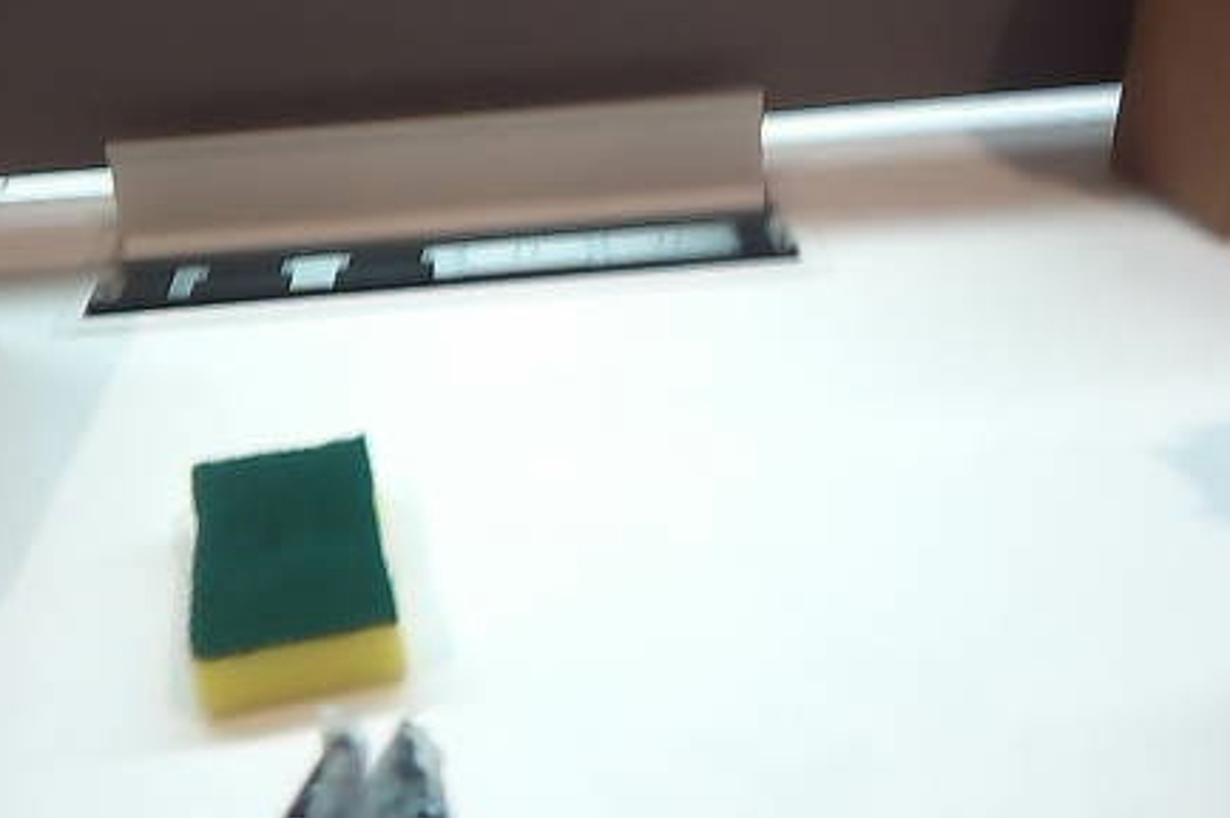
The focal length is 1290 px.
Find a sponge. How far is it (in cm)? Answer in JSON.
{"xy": [294, 606], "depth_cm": 43.8}
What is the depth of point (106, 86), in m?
0.744
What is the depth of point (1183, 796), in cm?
38.3
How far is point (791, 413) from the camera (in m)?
0.560
